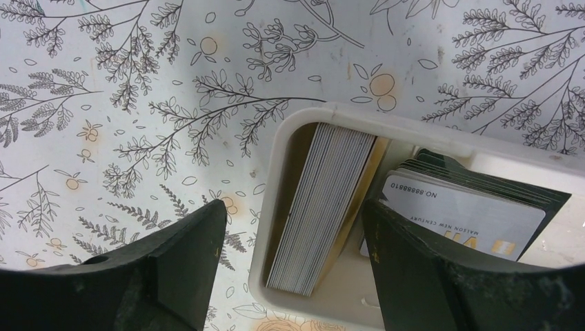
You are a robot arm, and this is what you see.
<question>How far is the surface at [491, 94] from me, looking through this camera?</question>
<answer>153 millimeters</answer>
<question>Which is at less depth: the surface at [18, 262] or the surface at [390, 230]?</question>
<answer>the surface at [390, 230]</answer>
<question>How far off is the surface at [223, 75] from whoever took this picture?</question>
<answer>162 millimeters</answer>
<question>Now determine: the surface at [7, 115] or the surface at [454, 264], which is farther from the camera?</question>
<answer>the surface at [7, 115]</answer>
